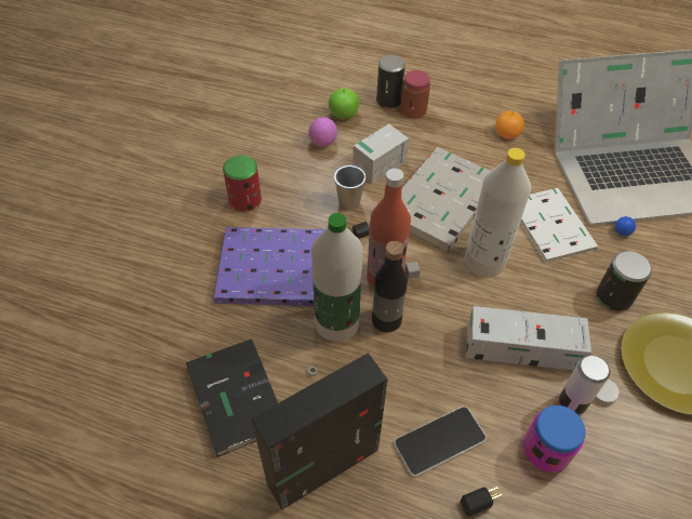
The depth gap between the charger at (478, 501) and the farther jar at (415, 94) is 0.54 m.
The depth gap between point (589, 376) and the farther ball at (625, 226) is 0.33 m.
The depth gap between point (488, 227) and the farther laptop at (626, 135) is 0.34 m.
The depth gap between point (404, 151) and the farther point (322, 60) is 0.27 m.
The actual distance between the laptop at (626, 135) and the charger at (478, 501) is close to 0.99 m.
